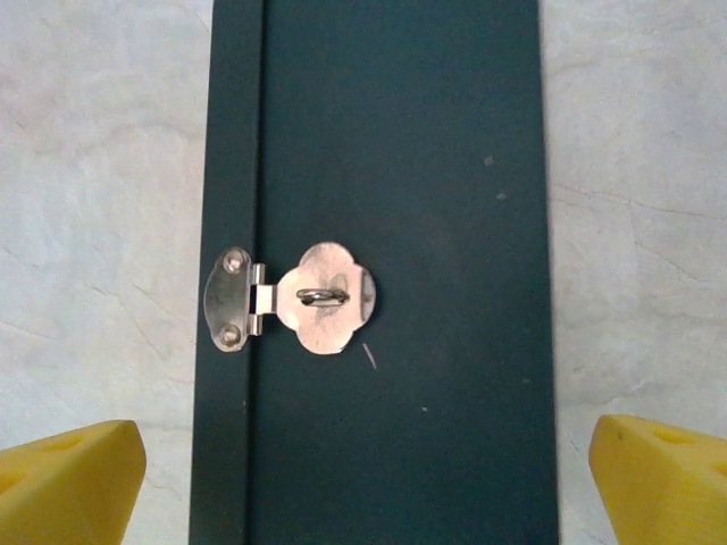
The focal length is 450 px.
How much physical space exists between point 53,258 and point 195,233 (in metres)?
0.138

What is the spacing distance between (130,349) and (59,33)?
26.6cm

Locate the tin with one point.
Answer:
[454, 170]

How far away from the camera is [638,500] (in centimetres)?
7.9

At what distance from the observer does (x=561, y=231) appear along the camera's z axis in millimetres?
192

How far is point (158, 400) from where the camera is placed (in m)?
0.275

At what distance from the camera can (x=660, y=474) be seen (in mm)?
73

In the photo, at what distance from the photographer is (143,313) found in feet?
0.943

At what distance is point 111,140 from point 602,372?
13.22 inches

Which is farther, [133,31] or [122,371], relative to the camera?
[133,31]

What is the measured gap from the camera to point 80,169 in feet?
1.075

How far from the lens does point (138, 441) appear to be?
91 mm

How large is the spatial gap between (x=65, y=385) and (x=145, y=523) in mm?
114

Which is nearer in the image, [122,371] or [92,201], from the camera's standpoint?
[122,371]

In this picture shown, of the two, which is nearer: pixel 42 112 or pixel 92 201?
pixel 92 201

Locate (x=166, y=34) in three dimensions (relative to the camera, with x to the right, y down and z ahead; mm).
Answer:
(-132, -165, 304)

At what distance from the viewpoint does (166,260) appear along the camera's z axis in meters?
0.284

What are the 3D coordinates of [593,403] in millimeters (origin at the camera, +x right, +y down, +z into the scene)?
(96, 53, 181)
